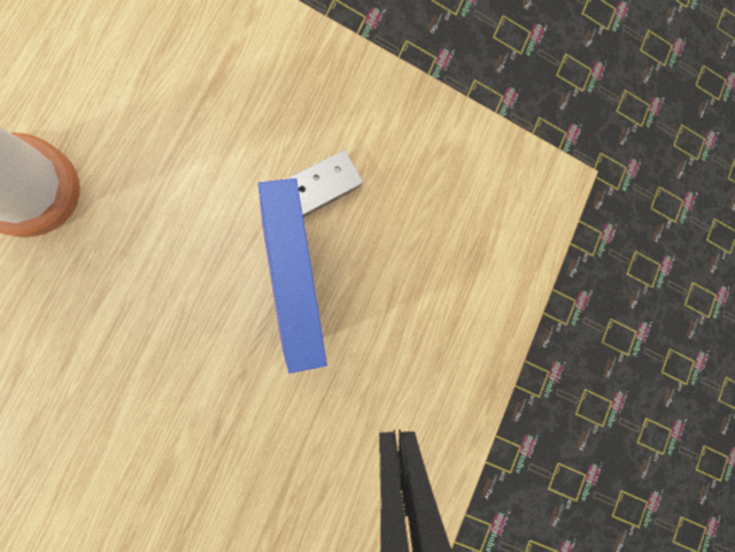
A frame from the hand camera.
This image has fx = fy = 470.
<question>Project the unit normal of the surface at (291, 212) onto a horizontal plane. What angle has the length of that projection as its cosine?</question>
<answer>About 90°.</answer>
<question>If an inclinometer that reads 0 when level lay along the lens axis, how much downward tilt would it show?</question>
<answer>About 78°.</answer>
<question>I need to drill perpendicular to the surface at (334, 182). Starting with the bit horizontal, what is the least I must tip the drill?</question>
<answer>About 90°.</answer>
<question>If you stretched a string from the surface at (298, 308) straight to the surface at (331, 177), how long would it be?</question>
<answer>About 19.3 cm.</answer>
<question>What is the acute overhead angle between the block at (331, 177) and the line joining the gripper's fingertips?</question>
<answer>About 29°.</answer>
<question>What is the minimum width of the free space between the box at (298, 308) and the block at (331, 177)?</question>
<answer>About 0.9 cm.</answer>
